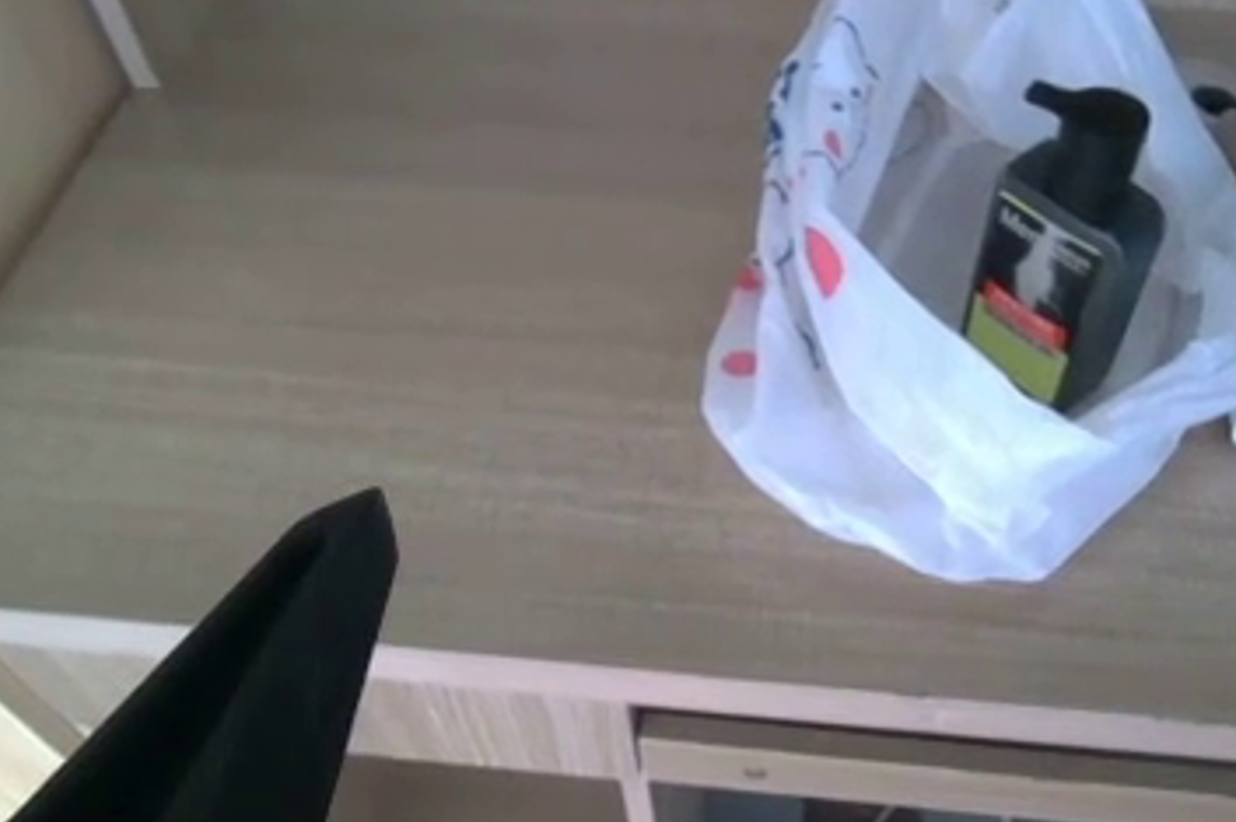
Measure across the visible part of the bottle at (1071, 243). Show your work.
Actual size: about 6.3 cm
Endpoints: (990, 218), (1150, 269)
Size in pixels = sqrt((1150 - 990)^2 + (269 - 218)^2) = 168 px
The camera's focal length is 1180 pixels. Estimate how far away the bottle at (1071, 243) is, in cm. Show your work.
Distance from the camera = focal length * actual size / size in pixels = 1180 * 6.3 / 168 = 44.2 cm
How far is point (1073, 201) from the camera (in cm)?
41.9
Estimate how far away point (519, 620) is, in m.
0.43
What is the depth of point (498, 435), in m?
0.48
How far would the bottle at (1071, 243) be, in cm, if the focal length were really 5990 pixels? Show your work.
Distance from the camera = focal length * actual size / size in pixels = 5990 * 6.3 / 168 = 224.6 cm
